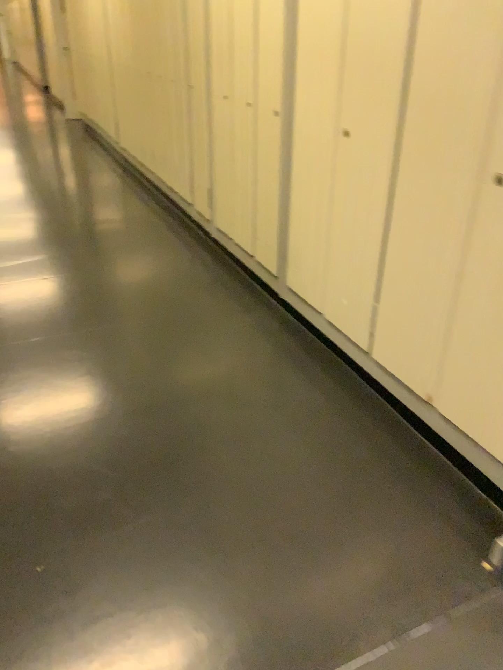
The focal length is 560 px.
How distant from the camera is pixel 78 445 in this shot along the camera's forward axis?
1.98 metres

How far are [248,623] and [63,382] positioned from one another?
132cm

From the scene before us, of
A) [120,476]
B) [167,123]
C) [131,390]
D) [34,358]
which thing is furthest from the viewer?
[167,123]

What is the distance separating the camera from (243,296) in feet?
10.2

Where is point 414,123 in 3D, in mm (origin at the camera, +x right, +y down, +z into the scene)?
(495, -621, 1683)

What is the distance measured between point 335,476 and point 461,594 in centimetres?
52

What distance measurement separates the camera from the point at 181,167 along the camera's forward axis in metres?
3.91

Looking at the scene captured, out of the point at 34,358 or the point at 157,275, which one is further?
the point at 157,275

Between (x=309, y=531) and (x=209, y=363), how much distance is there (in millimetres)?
992

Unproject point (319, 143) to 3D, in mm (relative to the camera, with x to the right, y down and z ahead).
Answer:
(273, -726, 2195)

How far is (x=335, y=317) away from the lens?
2.34m

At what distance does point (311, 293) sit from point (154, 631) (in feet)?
4.99

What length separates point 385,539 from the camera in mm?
1648

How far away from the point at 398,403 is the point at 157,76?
306cm

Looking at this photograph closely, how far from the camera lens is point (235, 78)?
2.79 m

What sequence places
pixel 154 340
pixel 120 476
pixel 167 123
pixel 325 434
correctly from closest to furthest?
pixel 120 476, pixel 325 434, pixel 154 340, pixel 167 123

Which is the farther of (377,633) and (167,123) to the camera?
(167,123)

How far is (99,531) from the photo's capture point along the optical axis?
1.65 meters

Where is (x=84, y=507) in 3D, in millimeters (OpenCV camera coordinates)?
(-518, 561, 1729)

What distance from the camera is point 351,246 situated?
6.98 ft

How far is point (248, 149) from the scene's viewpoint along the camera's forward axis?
281 cm

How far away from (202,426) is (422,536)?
2.81 feet

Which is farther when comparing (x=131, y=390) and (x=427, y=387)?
(x=131, y=390)
